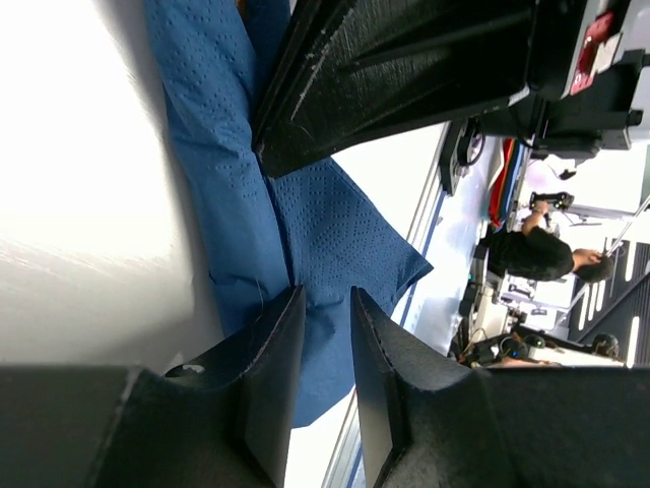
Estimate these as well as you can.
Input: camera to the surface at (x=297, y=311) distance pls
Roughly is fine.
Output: 13 cm.
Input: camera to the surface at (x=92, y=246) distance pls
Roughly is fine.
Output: 9 cm.
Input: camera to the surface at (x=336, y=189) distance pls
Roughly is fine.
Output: 15 cm.
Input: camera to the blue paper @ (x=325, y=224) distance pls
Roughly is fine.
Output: 15 cm.
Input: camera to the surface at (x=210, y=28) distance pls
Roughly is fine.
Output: 10 cm.
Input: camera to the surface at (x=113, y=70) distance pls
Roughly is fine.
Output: 9 cm.
